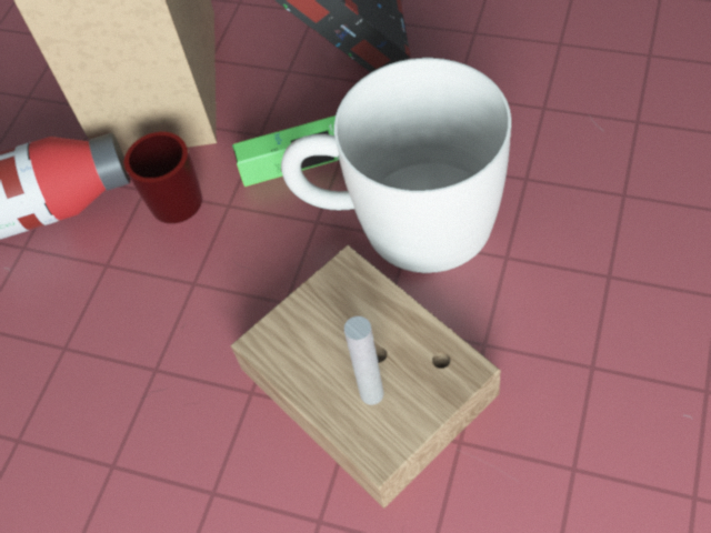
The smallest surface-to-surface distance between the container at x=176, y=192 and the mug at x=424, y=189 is 6 centimetres.
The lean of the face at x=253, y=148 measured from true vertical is 90°.
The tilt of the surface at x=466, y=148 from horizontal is 82°.
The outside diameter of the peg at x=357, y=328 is 1 centimetre.
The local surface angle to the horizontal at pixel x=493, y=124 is 87°.
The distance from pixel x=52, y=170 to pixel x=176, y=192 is 7 centimetres.
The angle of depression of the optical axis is 57°.
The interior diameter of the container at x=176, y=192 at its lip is 3 centimetres.
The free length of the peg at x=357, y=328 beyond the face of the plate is 6 centimetres.
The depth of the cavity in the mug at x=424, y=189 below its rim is 7 centimetres.
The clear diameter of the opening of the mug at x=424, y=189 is 8 centimetres.
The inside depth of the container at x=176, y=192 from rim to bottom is 3 centimetres.
